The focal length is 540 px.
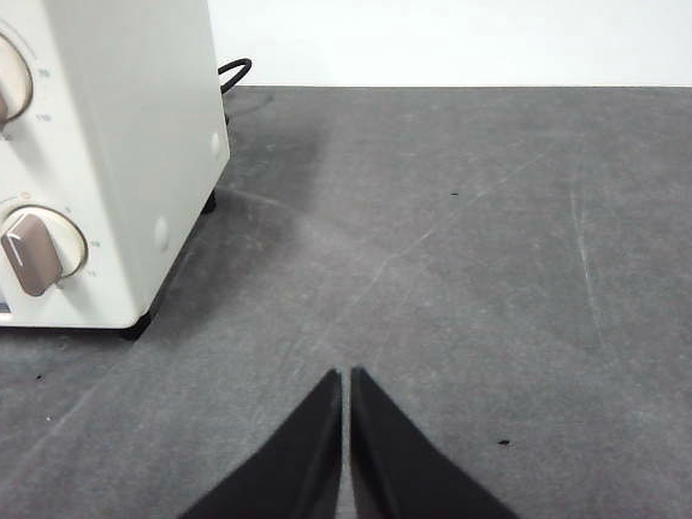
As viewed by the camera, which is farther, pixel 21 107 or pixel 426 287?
pixel 426 287

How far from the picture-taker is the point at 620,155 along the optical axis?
514 millimetres

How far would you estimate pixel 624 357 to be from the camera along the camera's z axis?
0.973 ft

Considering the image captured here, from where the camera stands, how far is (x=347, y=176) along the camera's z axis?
1.588 feet

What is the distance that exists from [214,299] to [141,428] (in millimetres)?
100

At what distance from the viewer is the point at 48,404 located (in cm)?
27.1

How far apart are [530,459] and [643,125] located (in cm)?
46.9

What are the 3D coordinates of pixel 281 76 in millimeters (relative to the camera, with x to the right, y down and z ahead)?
(-82, -232, 688)

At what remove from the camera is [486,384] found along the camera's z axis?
0.921 feet

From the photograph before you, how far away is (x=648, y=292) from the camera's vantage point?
34.4 centimetres

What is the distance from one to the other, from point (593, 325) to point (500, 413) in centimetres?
9.4

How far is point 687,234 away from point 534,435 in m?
0.24

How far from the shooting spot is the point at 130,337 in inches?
12.12

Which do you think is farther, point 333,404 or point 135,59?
point 135,59

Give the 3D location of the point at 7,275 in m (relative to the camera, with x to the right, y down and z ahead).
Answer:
(-0.161, 0.007, 0.258)

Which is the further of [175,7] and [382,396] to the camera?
[175,7]

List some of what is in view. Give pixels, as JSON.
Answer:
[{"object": "black cable", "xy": [234, 75]}]

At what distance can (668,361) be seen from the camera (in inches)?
11.54
